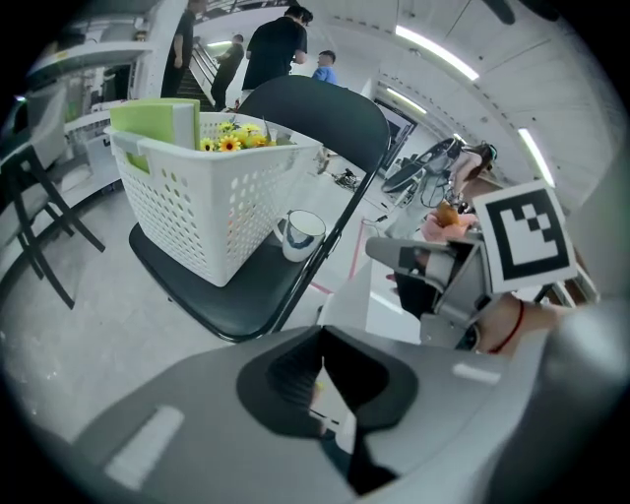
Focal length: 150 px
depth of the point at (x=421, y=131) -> The camera is 3850 mm from the point at (x=421, y=131).
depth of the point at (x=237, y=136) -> The camera is 211 mm from the point at (x=237, y=136).
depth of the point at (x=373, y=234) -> The camera is 1519 mm from the point at (x=373, y=234).
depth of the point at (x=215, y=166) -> The camera is 78 mm from the point at (x=215, y=166).
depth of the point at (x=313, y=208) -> The camera is 1404 mm from the point at (x=313, y=208).
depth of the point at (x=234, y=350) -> The camera is 64 mm from the point at (x=234, y=350).
